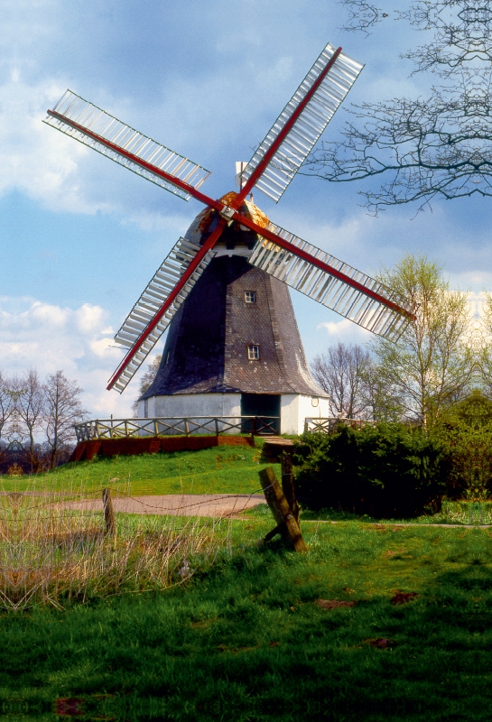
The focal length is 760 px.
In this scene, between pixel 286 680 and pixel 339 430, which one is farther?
pixel 339 430

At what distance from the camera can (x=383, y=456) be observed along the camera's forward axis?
14766mm

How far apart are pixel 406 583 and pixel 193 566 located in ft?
9.06

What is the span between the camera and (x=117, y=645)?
25.0 ft

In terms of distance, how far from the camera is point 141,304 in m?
28.2

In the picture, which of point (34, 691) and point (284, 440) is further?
point (284, 440)

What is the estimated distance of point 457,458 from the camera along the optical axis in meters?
15.0

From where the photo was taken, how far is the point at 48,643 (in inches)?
306

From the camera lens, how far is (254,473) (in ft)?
77.9

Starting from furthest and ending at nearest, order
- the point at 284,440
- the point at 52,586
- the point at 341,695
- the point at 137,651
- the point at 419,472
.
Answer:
the point at 284,440 > the point at 419,472 > the point at 52,586 > the point at 137,651 > the point at 341,695

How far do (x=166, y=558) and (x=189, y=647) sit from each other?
7.76 feet

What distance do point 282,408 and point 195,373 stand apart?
12.8 feet

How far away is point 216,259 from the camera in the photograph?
3192 cm

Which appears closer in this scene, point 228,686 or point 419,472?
point 228,686

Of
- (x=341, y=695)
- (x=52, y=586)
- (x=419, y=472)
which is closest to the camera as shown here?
(x=341, y=695)

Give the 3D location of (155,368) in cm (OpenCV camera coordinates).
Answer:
(-806, 69, 6819)

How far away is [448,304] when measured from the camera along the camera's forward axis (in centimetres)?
3238

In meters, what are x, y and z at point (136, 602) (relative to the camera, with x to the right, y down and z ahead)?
(-1.30, 2.87, 9.07)

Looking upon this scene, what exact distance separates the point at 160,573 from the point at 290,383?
22334 mm

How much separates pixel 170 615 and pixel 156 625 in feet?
0.89

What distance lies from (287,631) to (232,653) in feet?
2.66

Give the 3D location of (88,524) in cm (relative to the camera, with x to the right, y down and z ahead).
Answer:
(-222, 230, 1073)

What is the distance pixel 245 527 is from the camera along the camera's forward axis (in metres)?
12.9
